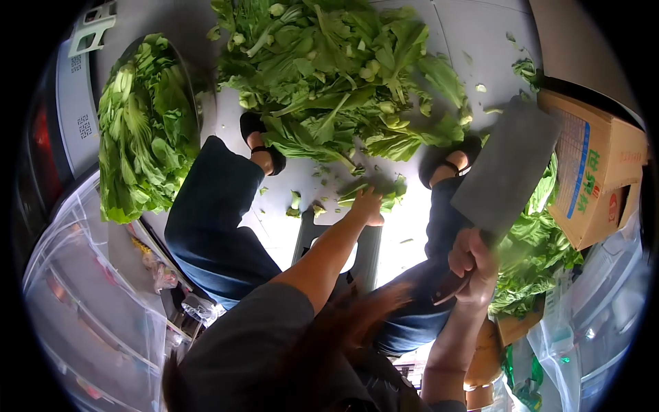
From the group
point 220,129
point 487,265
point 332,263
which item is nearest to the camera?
point 487,265

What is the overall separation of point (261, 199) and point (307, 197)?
19.7 centimetres

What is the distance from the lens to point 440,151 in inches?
20.60

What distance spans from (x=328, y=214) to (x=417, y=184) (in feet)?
1.083

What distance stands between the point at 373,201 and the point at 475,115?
0.400m

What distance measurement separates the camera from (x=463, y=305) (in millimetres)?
242

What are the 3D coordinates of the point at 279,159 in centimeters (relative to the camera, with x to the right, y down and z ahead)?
(-17.2, -16.2, 62.0)

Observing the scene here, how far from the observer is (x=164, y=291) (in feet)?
4.401

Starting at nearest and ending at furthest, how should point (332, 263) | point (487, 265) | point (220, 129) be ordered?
1. point (487, 265)
2. point (332, 263)
3. point (220, 129)

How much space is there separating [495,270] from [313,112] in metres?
0.532

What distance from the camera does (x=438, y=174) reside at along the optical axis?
530 millimetres

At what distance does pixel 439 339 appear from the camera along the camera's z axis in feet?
0.955

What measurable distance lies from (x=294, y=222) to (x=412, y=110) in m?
0.562

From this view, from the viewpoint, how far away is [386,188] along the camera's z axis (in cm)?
67.6

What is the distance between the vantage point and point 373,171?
63.7 centimetres

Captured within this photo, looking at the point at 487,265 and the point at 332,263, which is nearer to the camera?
the point at 487,265

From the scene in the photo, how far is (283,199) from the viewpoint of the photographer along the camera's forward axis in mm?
753

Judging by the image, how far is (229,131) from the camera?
59.6 centimetres

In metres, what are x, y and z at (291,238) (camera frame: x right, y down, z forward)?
(-0.180, 0.107, 0.845)

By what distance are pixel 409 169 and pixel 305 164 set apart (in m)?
0.331

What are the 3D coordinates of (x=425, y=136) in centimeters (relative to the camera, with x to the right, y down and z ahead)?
(24.4, -20.6, 50.8)

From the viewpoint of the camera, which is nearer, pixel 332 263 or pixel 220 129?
pixel 332 263
